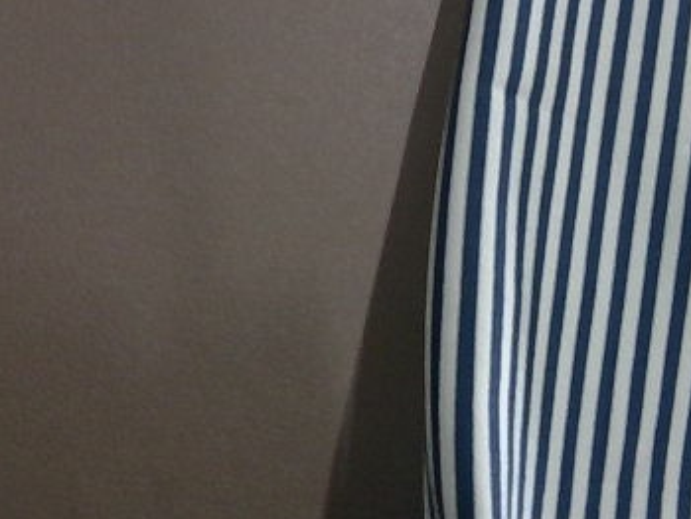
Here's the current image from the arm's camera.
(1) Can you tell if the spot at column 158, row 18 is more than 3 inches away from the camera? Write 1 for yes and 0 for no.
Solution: 1
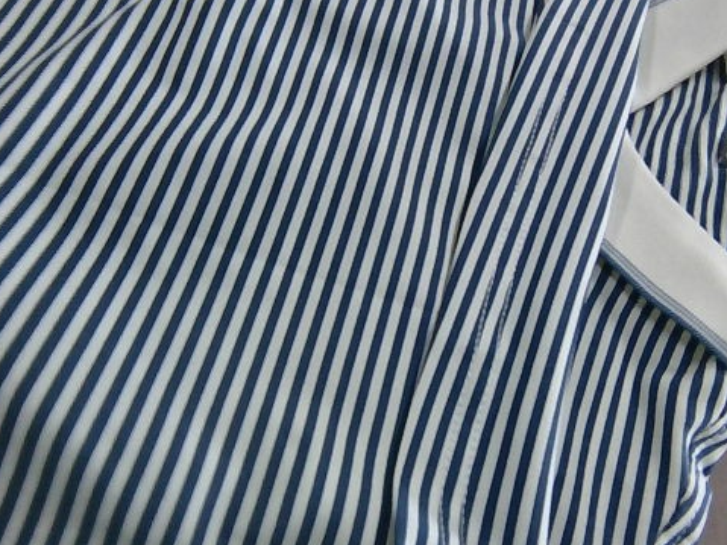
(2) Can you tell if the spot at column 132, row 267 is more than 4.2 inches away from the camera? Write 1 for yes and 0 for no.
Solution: 1
